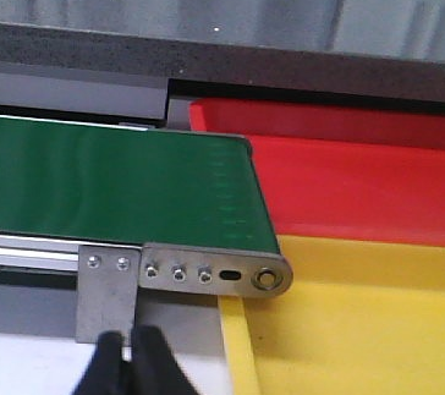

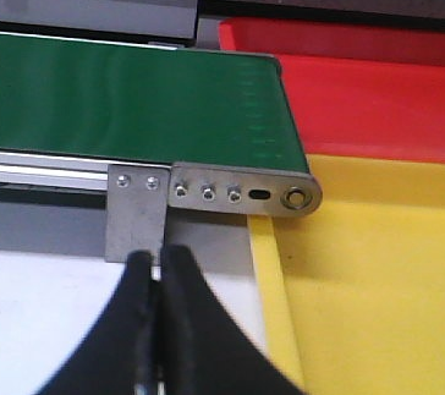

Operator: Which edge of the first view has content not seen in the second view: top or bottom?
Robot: top
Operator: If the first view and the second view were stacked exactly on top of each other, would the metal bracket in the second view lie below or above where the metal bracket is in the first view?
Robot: above
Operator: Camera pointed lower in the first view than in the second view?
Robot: no
